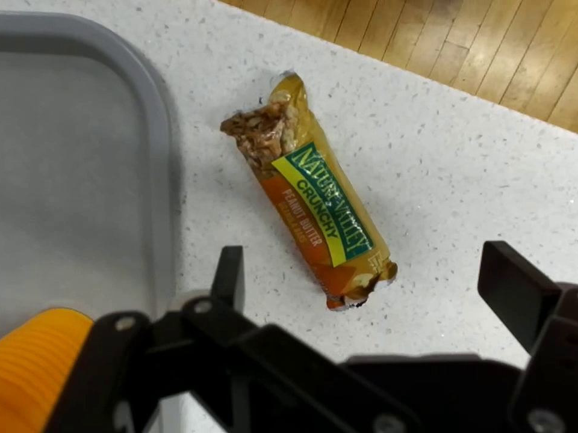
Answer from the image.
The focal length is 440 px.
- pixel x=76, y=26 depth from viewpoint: 22 centimetres
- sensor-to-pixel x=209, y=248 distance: 27 centimetres
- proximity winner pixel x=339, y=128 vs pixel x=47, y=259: Pixel x=339, y=128
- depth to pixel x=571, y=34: 98 centimetres
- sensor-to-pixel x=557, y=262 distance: 25 centimetres
